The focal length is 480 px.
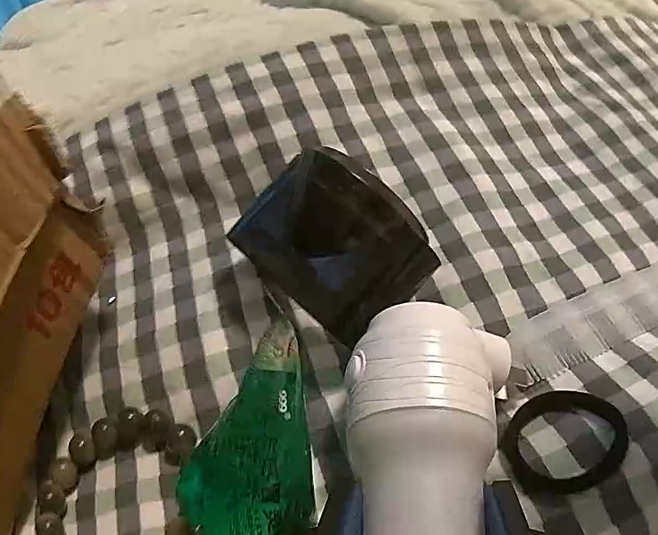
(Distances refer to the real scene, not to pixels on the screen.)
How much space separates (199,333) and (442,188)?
123mm

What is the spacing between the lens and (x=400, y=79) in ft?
0.80

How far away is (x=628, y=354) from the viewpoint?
14.2 cm

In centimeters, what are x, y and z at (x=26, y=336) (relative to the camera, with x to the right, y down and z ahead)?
(-10.6, 1.6, 13.9)

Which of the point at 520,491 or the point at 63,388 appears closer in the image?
the point at 520,491

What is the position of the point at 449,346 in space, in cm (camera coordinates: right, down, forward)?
(3.0, 1.9, 11.4)

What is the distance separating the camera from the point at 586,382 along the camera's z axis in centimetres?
14.0

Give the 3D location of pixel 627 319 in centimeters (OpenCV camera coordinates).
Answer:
(11.4, 1.6, 15.5)

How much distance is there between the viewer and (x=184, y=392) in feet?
0.56

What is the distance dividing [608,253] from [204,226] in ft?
0.61

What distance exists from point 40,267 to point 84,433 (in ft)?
0.22

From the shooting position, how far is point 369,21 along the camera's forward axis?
0.27 metres

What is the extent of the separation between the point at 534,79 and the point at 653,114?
7.7 centimetres

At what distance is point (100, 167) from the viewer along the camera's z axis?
22.7cm

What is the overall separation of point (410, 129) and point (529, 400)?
14.8 centimetres

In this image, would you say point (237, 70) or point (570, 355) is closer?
point (570, 355)

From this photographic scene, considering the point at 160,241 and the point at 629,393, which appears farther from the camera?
the point at 160,241

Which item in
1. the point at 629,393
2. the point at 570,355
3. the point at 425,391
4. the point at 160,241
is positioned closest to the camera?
the point at 425,391

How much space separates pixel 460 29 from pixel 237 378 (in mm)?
228

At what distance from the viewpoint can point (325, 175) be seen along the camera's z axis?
0.16 meters

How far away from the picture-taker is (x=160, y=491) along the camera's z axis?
14.6cm

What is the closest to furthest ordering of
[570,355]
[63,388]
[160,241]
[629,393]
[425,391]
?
[425,391], [629,393], [570,355], [63,388], [160,241]

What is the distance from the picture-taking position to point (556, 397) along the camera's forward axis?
139 mm
